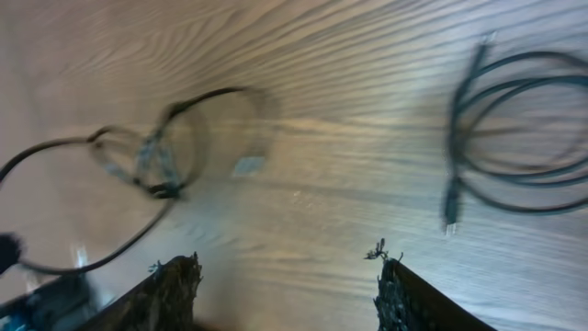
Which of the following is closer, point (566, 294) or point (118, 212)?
point (566, 294)

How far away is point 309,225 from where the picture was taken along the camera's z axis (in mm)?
341

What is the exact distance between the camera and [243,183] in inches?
14.98

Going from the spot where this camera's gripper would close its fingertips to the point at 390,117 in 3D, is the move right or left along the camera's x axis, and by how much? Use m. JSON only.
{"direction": "right", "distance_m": 0.087}

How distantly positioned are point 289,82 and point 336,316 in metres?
0.277

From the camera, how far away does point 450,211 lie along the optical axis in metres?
0.253

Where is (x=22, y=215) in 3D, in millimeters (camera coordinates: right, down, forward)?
(-629, 121, 691)

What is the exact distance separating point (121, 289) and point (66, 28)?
0.564 m

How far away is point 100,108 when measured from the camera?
0.531 meters

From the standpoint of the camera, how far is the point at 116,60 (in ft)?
1.526

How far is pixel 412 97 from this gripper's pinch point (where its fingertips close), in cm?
20.2

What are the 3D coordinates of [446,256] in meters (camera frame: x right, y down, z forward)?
(0.138, 0.083, 0.265)

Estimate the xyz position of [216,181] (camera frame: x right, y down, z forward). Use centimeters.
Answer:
(-10.3, 2.4, 40.9)

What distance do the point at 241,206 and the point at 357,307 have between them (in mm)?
186

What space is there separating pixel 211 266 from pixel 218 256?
0.095ft

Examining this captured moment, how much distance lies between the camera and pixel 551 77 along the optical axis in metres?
0.196

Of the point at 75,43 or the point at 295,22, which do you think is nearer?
the point at 295,22

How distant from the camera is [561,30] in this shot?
18.8 cm

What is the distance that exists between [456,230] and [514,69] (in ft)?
0.436

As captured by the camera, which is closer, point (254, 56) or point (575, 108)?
point (575, 108)

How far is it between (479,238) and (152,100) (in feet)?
1.440

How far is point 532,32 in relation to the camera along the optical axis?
0.195 m

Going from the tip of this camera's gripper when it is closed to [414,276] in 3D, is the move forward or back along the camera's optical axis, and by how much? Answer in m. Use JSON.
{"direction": "back", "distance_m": 0.018}

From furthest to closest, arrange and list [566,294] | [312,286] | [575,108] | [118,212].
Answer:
[118,212] > [312,286] > [566,294] > [575,108]

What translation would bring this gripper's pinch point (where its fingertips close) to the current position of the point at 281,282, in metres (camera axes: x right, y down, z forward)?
(-0.013, 0.121, 0.296)

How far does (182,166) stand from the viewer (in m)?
0.442

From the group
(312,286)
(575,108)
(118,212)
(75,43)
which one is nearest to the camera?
(575,108)
